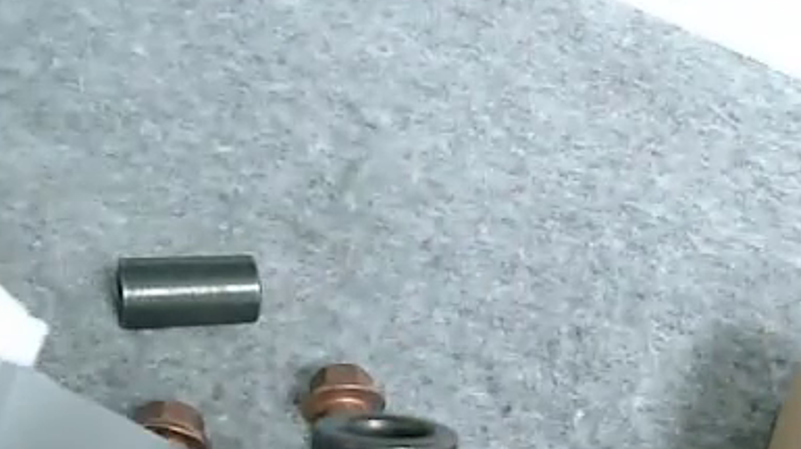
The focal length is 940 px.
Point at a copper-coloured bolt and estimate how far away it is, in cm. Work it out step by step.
Pixel: (344, 387)
Edge pixels: (302, 397), (376, 383)
Span in pixels = √((376 - 302)² + (397 - 383)²) = 75 px
Real span ≈ 1.8 cm
Distance from the camera = focal length · real span / span in pixels = 940 · 1.8 / 75 = 22.6 cm
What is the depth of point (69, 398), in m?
0.131
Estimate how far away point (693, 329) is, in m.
0.294
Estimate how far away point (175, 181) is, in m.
0.275
